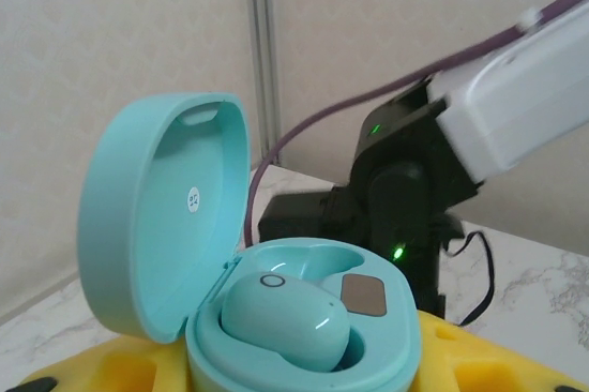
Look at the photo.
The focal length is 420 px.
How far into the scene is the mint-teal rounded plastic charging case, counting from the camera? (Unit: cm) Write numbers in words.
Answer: Eight centimetres.
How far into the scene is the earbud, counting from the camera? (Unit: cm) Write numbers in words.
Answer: Six centimetres.
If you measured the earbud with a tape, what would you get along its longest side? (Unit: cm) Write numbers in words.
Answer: Two centimetres.
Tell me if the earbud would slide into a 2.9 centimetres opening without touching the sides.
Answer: Yes.
